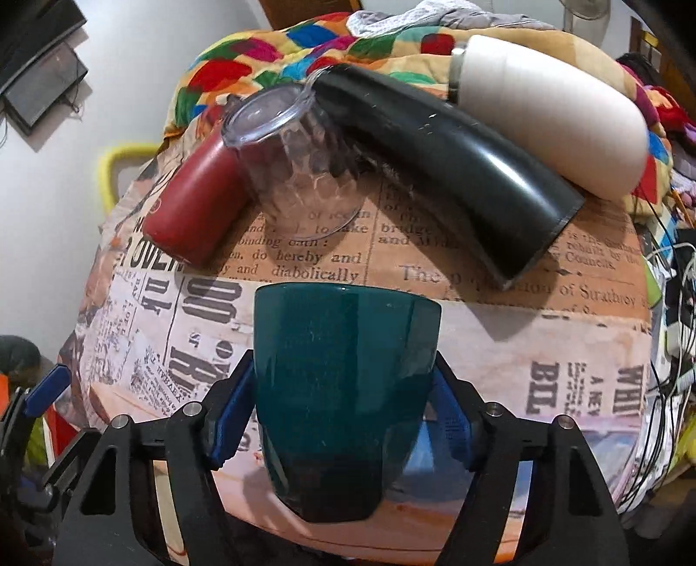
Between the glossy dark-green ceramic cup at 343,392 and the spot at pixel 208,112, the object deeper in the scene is the spot at pixel 208,112.
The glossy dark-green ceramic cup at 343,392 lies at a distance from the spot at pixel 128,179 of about 148.3 cm.
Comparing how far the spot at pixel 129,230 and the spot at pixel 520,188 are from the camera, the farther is the spot at pixel 129,230.
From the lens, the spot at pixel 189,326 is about 17.8 cm away.
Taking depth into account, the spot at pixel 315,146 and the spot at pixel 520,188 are 9.8 cm apart.
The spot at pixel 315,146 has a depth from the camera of 12.4 cm.
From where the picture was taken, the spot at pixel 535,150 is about 11.7 cm away.
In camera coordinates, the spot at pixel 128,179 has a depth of 94.9 cm.
